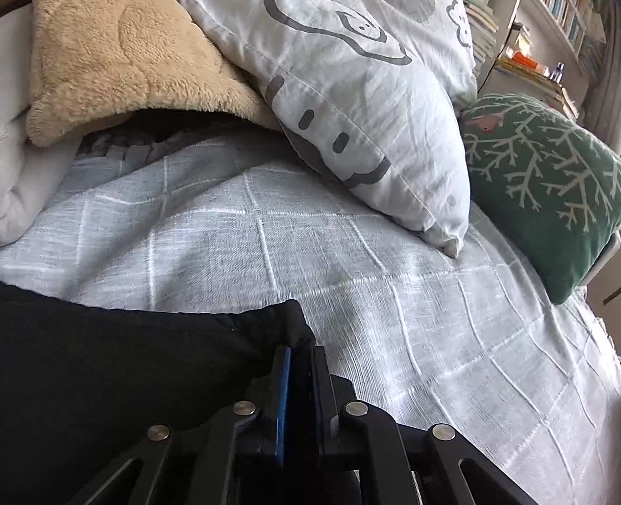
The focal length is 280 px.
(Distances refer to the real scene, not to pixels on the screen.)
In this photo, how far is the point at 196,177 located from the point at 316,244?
0.12 metres

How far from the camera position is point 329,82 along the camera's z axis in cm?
18.7

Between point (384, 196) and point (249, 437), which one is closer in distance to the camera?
point (249, 437)

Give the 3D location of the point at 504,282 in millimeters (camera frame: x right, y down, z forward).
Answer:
(196, 26, 232)

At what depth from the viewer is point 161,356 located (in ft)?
0.34

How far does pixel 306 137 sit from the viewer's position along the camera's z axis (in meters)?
0.21

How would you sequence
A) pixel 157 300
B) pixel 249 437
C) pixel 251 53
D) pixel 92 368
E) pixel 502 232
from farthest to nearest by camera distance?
pixel 502 232, pixel 251 53, pixel 157 300, pixel 92 368, pixel 249 437

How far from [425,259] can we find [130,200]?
0.807 ft

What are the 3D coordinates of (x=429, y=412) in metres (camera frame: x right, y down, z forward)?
(0.063, 0.082, 0.119)

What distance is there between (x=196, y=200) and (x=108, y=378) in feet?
0.45

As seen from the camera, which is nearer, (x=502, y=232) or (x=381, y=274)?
(x=381, y=274)

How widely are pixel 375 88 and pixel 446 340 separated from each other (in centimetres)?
19.5

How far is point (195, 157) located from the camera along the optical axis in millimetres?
248

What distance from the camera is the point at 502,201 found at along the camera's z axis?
0.31m

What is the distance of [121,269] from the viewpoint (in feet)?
0.45

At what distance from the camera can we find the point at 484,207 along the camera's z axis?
0.33 m

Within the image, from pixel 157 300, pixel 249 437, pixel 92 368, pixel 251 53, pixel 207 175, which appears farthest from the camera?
pixel 207 175

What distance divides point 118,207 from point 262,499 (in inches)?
8.55

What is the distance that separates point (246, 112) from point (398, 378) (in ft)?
0.71

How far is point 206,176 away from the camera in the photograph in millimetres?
228

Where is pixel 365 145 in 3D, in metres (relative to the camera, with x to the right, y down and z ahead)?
(0.042, -0.083, 0.203)

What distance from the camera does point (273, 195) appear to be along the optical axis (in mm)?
218

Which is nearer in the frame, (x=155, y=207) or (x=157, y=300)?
(x=157, y=300)
